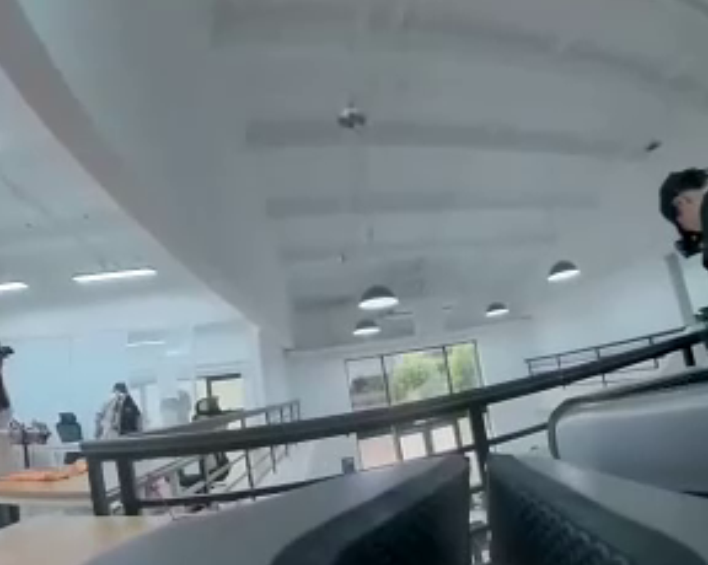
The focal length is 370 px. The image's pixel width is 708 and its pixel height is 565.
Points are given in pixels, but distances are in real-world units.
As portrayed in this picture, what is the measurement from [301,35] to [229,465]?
3563 millimetres

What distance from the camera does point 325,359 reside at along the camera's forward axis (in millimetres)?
7094

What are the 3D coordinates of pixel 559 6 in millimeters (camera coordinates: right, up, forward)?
(1404, 2147, 2104)

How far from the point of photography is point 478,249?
653.1cm

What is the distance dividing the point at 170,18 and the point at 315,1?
3.207 feet

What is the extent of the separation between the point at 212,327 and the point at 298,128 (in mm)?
3751

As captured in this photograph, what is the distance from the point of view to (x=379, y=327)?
269.70 inches

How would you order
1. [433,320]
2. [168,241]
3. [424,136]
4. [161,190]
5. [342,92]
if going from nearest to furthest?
1. [161,190]
2. [168,241]
3. [342,92]
4. [424,136]
5. [433,320]

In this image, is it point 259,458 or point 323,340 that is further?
point 323,340

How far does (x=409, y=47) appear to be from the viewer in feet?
8.798

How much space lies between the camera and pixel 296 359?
7.165 metres

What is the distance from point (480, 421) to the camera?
4.752 feet

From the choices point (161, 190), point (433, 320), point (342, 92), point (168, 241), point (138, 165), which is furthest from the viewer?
point (433, 320)

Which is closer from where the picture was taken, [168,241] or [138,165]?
[138,165]

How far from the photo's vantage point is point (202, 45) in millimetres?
2465

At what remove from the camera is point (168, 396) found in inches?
212.74

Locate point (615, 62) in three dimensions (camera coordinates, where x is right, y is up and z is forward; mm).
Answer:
(2300, 2117, 2544)

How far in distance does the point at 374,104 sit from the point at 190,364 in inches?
174.03

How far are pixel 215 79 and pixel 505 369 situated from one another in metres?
6.067

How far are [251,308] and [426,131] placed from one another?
111.39 inches

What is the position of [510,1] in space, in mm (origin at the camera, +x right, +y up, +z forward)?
(1000, 2097, 2148)

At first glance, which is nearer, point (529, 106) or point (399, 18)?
point (399, 18)

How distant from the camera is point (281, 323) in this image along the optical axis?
6.544 meters
